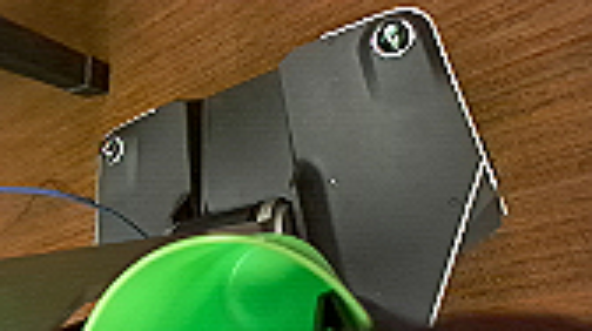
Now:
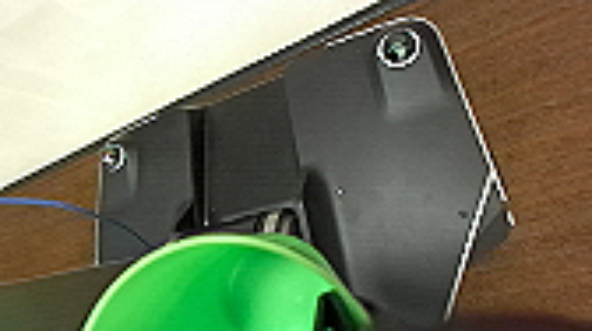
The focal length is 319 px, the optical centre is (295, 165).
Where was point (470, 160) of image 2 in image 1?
[462, 148]
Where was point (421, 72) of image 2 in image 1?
[414, 61]
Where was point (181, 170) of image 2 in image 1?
[178, 162]
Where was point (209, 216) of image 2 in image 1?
[206, 206]
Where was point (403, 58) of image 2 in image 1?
[396, 47]
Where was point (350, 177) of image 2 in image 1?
[343, 167]
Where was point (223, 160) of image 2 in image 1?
[220, 152]
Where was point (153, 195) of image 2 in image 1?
[151, 187]
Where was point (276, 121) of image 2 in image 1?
[272, 113]
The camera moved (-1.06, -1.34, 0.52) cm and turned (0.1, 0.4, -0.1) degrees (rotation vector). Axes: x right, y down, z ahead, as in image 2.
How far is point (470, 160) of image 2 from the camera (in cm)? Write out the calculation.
In image 1: (462, 148)
Lens distortion: small
Without the rotation = (462, 148) rotated by (-0.1, -0.4, 0.1) degrees = (459, 149)
Parallax in x = 459 - 470 = -11 px
Pixels from centre = 459 - 295 = 164 px
Depth = (focal length * move right - pixels from centre * move ahead) / parallax = (319 * (-1.06) - 164 * 0.52) / (-11) = (-338.14 - 85.28) / (-11) = -423.42 / (-11) = 38.5 cm
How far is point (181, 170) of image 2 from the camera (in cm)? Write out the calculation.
In image 1: (178, 162)
Lens distortion: small
Without the rotation = (178, 162) rotated by (-0.1, -0.4, 0.1) degrees = (175, 162)
Parallax in y = 162 - 170 = -8 px, too small to triangulate
Depth by eye: about 54.6 cm
